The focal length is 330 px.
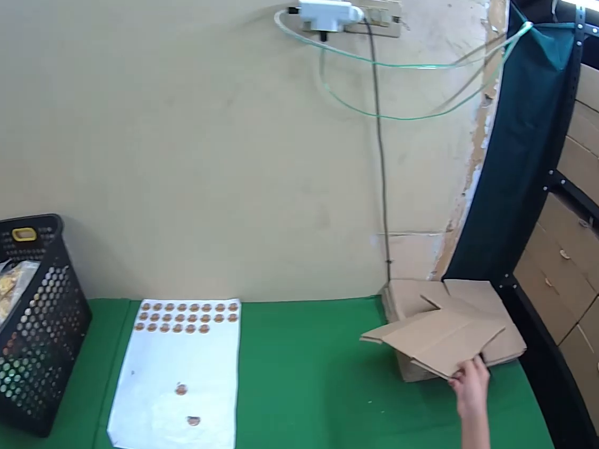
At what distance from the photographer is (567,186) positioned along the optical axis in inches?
26.99

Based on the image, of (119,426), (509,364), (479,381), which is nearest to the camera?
(479,381)

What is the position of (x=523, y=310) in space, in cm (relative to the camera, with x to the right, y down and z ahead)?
(70.2, 24.9, 80.6)

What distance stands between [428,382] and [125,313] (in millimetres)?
908

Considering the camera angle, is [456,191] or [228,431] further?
[456,191]

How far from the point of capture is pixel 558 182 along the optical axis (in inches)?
27.62

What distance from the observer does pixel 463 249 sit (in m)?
0.918

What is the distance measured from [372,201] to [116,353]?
801 millimetres

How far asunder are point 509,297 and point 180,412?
1020mm

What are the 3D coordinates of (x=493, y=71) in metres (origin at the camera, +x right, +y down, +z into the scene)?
(0.458, -0.360, 0.599)

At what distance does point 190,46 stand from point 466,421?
853 millimetres

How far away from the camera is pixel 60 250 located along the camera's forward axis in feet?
2.173

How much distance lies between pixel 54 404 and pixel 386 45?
3.659 ft

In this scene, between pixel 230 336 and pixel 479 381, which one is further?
pixel 230 336

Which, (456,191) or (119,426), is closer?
(119,426)

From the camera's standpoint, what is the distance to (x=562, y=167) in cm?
67.0

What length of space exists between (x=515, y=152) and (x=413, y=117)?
337mm

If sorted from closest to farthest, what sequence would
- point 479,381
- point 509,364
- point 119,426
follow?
point 479,381, point 119,426, point 509,364

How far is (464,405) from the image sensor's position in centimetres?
41.5

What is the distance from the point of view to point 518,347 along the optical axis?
2.243ft

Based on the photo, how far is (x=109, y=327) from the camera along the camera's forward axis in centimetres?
81.9

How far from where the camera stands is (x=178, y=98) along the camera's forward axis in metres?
0.619

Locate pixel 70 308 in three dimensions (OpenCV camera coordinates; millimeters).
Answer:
(-609, 220, 692)
